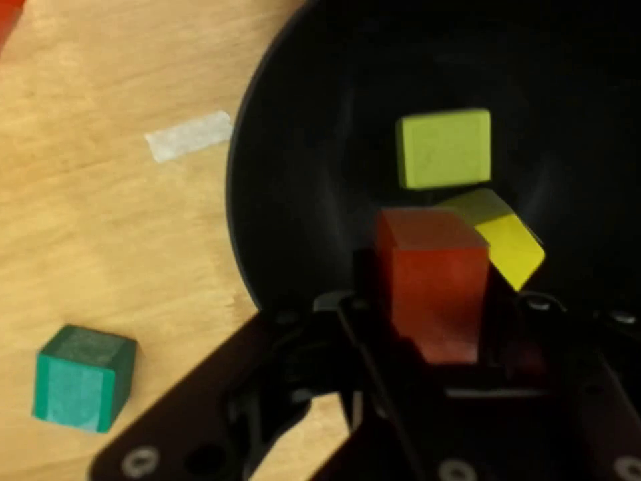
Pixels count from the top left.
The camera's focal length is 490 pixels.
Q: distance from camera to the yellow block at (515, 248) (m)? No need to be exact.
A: Looks like 0.19m.
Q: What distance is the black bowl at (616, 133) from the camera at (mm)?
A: That's 191mm.
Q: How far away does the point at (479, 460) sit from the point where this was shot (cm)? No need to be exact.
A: It's about 7cm away.
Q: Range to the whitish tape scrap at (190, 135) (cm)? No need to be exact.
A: It's about 22cm away.
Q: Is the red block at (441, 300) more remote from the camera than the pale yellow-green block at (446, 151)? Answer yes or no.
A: no
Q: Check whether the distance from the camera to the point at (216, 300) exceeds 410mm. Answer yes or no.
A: no
